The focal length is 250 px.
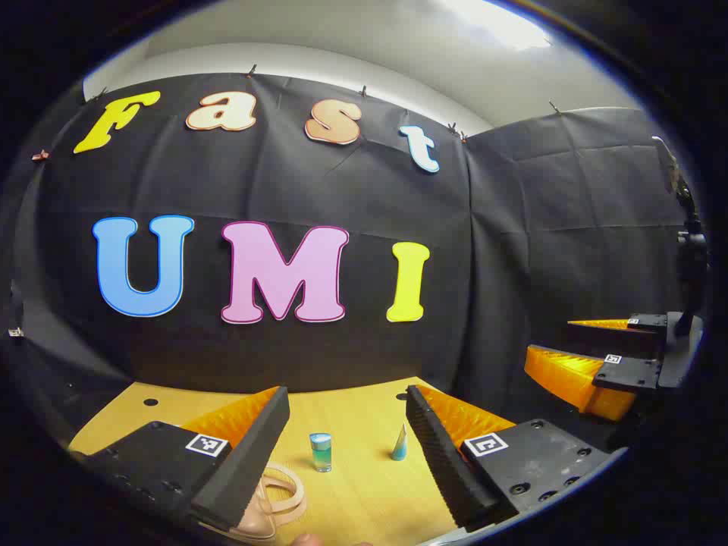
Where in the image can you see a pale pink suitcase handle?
(279,497)

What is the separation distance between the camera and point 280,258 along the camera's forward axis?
64.1 cm

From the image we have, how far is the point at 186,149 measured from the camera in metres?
0.49

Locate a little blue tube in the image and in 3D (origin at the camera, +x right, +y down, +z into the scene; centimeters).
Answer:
(400, 444), at (8.0, 40.3, 38.8)

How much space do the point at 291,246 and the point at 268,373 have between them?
444 mm

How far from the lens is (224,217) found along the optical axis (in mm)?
566

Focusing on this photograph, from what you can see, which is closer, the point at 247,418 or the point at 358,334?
the point at 247,418

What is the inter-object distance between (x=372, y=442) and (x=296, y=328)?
42.2 cm

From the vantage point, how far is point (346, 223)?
0.74 metres

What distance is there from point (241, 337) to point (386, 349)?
48.7 cm

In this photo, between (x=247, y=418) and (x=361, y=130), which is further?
(x=361, y=130)

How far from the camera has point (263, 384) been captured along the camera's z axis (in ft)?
2.15

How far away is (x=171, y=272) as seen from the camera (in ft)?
1.64

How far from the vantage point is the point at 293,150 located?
65.8 centimetres

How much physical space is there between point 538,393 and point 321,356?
0.88m

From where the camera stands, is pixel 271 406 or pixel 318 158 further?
pixel 318 158

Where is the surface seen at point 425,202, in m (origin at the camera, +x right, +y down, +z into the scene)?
(0.243, -0.312, 0.909)

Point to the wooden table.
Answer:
(364, 493)

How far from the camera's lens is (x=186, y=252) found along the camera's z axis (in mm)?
522

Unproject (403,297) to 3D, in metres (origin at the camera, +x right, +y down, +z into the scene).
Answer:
(0.136, 0.097, 0.843)
